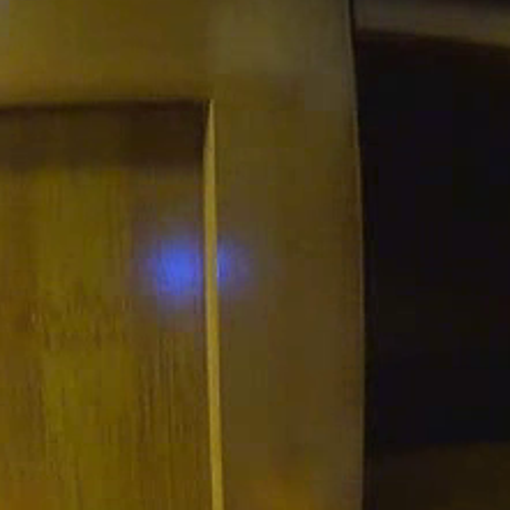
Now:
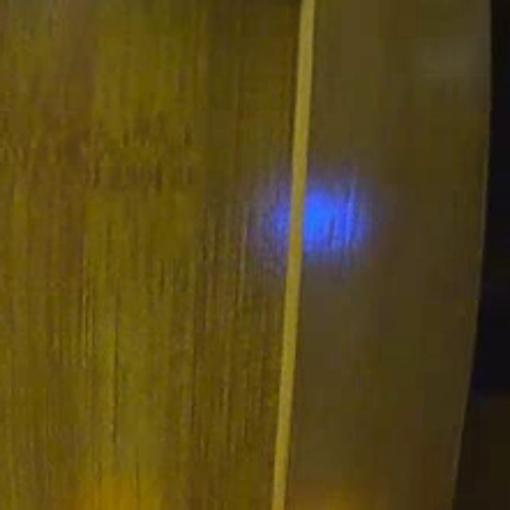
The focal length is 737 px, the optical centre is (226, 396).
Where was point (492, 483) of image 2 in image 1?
out of view
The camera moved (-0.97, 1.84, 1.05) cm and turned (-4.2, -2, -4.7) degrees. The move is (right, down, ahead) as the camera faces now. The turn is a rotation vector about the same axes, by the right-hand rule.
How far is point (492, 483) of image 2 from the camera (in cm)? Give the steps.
In image 1: out of view, so can't triangulate
Estimated depth ≈ 30.0 cm
